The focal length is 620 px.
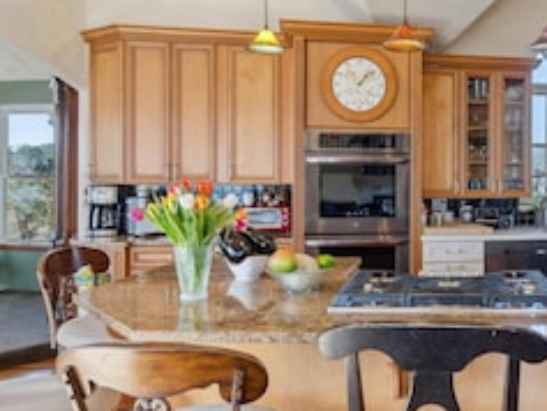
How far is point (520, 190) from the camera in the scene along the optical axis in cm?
496

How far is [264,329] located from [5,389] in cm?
97

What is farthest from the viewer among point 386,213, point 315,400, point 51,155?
point 51,155

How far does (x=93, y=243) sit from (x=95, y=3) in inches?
81.7

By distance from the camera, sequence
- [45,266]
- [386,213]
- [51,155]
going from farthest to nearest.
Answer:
[51,155], [386,213], [45,266]

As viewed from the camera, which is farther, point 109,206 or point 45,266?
point 109,206

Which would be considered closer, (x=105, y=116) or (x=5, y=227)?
(x=105, y=116)

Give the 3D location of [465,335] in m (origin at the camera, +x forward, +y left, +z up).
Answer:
(1.36, -0.44, -0.30)

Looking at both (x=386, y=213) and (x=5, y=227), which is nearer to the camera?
(x=386, y=213)

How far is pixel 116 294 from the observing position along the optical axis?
2620 mm

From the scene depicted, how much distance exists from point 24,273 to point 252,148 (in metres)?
3.91

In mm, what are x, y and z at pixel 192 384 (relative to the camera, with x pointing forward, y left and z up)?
(1521, 156, -402)

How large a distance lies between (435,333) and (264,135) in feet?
12.5

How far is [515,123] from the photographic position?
501cm

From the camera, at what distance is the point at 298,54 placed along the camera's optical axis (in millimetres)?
4764

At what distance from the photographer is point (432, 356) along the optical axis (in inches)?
54.5

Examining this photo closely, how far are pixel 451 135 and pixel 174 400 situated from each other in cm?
339

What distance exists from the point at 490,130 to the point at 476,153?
0.77 feet

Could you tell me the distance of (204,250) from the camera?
2404mm

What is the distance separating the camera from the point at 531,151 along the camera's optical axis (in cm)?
532

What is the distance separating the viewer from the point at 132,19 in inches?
224

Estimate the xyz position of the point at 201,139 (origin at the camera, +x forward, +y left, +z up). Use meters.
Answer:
(5.14, 0.48, 0.53)

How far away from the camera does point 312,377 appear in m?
2.12
